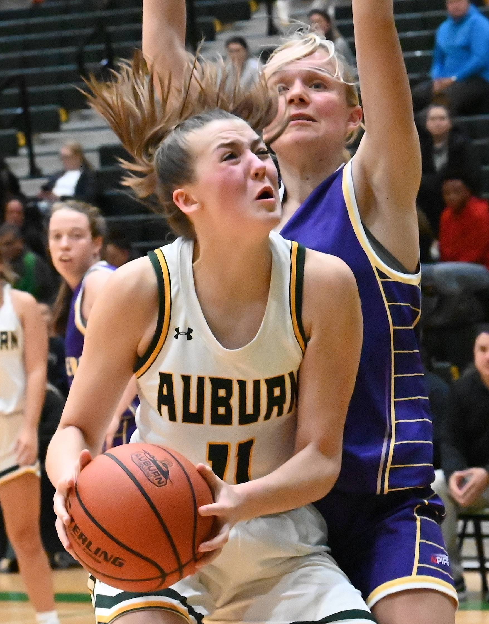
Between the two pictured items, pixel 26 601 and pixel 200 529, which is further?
pixel 26 601

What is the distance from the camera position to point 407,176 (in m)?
5.12

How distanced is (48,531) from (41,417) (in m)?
0.72

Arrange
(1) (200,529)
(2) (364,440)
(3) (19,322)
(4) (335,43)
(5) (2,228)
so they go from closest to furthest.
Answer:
(1) (200,529)
(2) (364,440)
(4) (335,43)
(3) (19,322)
(5) (2,228)

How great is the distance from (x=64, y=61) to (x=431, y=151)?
1018 cm

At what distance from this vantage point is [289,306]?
4.74 meters

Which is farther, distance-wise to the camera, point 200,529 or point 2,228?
point 2,228

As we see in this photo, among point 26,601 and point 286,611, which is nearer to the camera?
point 286,611

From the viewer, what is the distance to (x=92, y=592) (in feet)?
16.3

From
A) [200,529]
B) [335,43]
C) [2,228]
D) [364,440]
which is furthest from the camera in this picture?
[2,228]

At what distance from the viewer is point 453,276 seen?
12859 millimetres

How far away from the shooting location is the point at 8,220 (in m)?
18.4

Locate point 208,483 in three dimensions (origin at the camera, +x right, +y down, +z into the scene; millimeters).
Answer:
(-73, 348, 4281)

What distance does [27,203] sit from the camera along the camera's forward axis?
18766mm

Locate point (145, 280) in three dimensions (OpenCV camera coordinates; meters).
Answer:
(-0.22, -0.07, 4.68)

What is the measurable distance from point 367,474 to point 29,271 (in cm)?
1188

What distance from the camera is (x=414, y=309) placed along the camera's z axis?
5242 millimetres

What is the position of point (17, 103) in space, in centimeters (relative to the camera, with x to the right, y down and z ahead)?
(-258, -237, 2402)

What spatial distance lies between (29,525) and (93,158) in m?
12.4

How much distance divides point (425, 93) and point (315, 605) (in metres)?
12.2

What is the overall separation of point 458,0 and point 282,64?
38.3 feet

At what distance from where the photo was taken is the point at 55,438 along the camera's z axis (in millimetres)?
4723

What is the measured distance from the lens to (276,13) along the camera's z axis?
22000mm
